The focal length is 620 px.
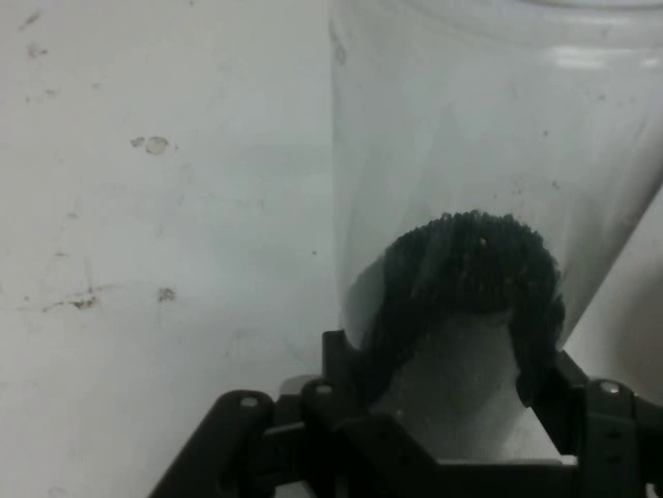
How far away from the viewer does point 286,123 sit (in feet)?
1.08

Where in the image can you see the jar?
(487, 208)

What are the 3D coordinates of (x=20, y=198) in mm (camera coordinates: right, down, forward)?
(-155, -25, 314)

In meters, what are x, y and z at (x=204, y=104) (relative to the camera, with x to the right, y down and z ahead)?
(-0.070, -0.079, 0.345)

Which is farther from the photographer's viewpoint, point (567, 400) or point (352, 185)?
point (352, 185)

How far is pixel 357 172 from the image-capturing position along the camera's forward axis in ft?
1.02

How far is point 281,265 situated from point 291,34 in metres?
0.17

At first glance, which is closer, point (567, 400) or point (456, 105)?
point (567, 400)

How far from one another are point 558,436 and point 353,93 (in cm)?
23.2

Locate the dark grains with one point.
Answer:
[471,260]

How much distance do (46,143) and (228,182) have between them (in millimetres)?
107

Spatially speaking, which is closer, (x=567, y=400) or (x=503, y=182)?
(x=567, y=400)

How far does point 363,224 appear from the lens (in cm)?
29.5

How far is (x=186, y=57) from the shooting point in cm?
37.1

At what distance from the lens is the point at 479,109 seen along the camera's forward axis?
32.2cm

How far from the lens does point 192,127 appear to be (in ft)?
1.10

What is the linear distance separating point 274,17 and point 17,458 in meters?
0.28

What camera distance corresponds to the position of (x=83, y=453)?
9.17 inches

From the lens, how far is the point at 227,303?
0.875 feet
